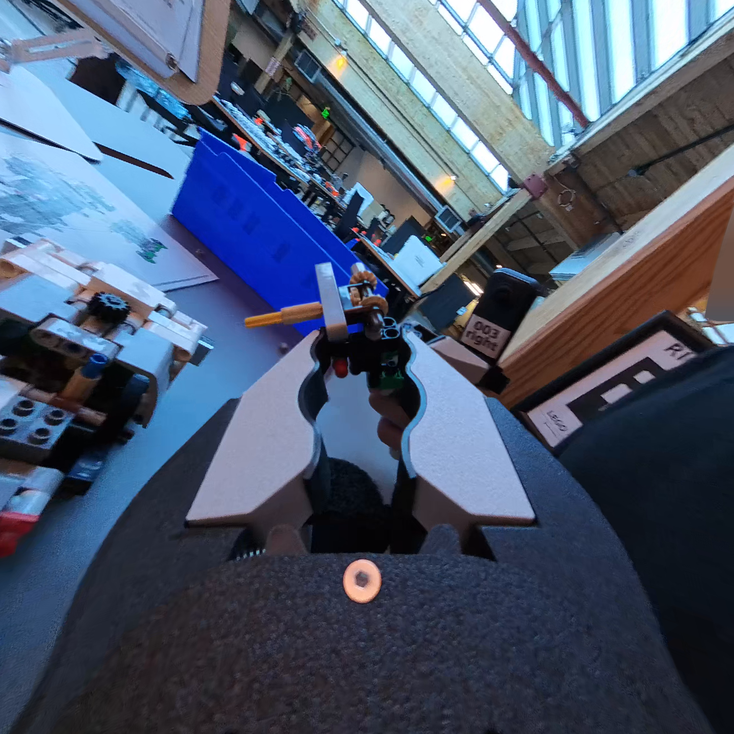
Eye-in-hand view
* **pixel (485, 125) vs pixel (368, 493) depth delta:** 441.4 centimeters
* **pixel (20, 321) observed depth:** 10.3 centimeters
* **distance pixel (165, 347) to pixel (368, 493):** 10.9 centimeters
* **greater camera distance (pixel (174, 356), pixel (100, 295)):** pixel (174, 356)
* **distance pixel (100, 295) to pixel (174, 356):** 3.7 centimeters
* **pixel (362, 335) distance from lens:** 13.2 centimeters
